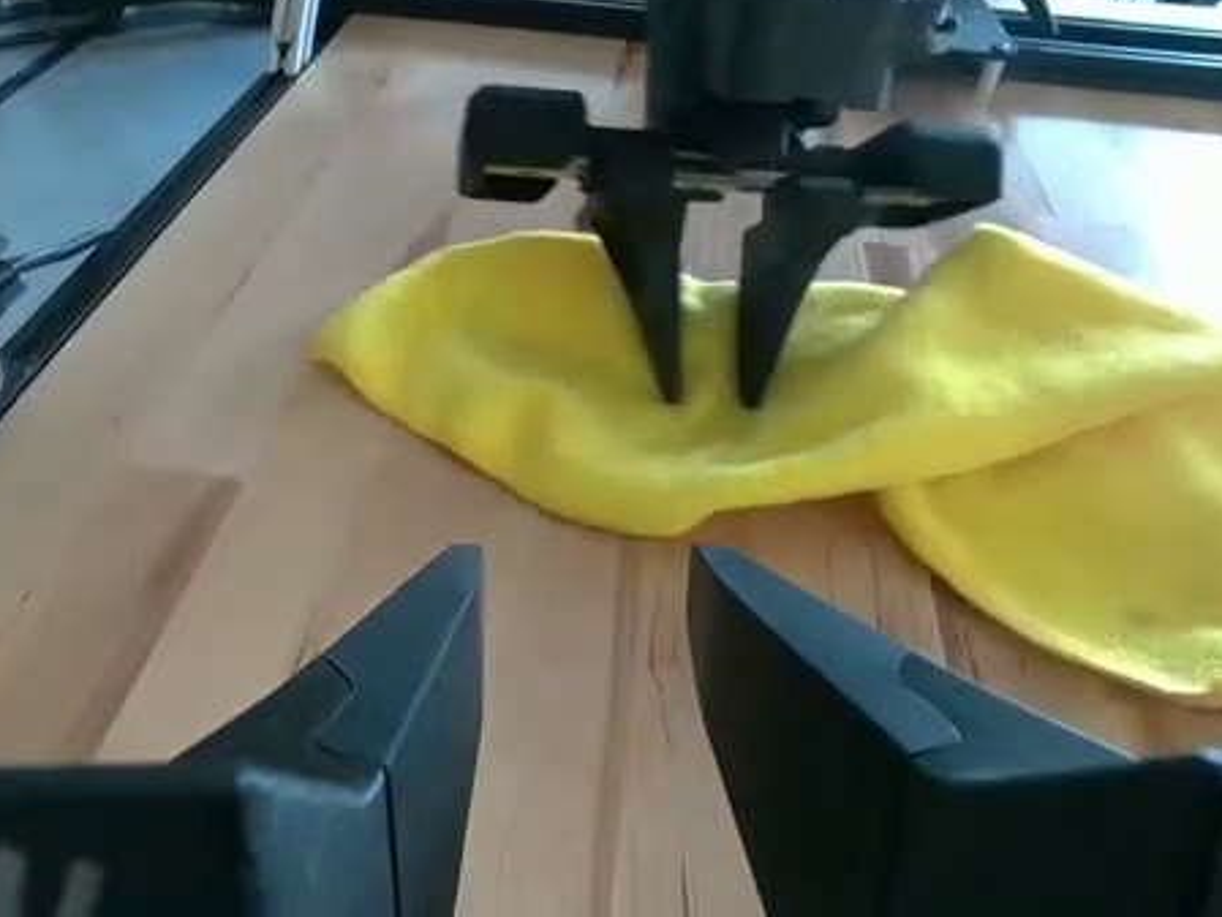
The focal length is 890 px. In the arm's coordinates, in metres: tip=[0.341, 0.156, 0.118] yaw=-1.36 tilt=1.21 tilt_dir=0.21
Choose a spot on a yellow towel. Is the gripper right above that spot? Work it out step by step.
Yellow towel: at (1109, 458)
Spot straight below the gripper: below the picture
Gap right in the picture ≈ 0.183 m
Gap up in the picture ≈ 0.136 m
Picture right, in the arm's axes = (cos(yaw), sin(yaw)) = (cos(-1.36), sin(-1.36)) = (0.209, -0.978)
Picture up, in the arm's axes = (-sin(yaw), cos(yaw)) = (0.978, 0.209)
Move = gap right × picture right + gap up × picture up = 0.183 × (0.209, -0.978) + 0.136 × (0.978, 0.209) = (0.171, -0.151) m
Goal = tip + move = (0.341, 0.156) + (0.171, -0.151) = (0.512, 0.005) m
Distance to move = √(0.171² + (-0.151)²) = 0.228 m
Lined up (within 0.02 m)? 0.228 ≥ 0.02, so no
